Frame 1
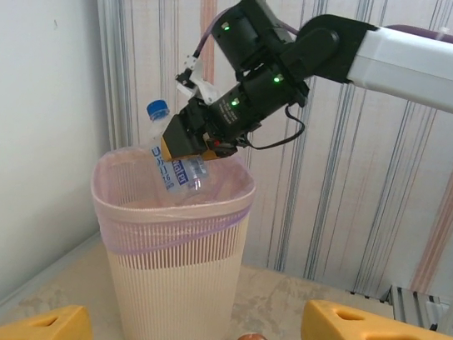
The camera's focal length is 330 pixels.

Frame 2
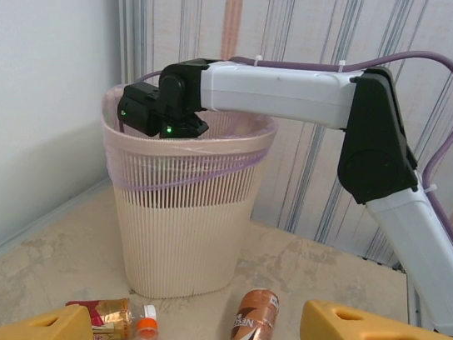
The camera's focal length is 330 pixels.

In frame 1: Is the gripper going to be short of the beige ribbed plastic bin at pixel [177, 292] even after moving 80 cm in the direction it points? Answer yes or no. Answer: no
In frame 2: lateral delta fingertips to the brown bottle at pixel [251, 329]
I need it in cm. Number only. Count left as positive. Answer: -8.2
